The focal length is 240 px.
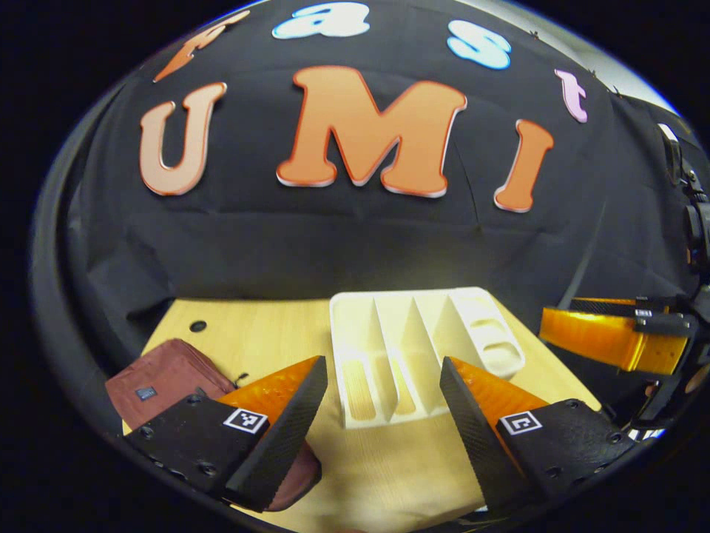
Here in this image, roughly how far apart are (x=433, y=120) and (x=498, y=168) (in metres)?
0.206

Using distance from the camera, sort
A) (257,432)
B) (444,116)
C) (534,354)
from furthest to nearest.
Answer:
(534,354)
(444,116)
(257,432)

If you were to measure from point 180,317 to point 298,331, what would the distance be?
0.392 m

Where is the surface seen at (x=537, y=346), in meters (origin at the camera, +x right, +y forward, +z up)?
(0.529, 0.506, -0.267)

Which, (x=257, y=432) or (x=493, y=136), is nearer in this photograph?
(x=257, y=432)

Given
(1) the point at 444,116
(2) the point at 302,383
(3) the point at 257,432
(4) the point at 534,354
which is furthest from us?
(4) the point at 534,354

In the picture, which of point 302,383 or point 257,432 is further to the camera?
point 302,383

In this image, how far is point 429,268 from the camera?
647mm

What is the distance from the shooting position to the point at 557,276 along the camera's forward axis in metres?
0.752

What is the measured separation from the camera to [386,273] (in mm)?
646

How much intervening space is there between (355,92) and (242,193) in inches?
13.33

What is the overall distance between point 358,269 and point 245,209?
0.335 m

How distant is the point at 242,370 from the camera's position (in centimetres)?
44.5

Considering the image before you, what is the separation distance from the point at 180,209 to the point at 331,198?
39.8cm

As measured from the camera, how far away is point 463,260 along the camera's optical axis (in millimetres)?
630

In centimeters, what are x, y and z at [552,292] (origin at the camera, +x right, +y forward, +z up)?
(90.6, 81.2, -13.1)

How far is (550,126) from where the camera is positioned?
1.176 ft

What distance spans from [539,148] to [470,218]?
0.315m

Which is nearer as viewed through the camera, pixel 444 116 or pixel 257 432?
pixel 257 432

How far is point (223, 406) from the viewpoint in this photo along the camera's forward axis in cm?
7.0

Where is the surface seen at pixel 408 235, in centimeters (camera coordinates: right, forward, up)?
(13.2, 57.4, 8.7)

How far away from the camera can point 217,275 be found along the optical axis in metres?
0.591

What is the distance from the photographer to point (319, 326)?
0.612m
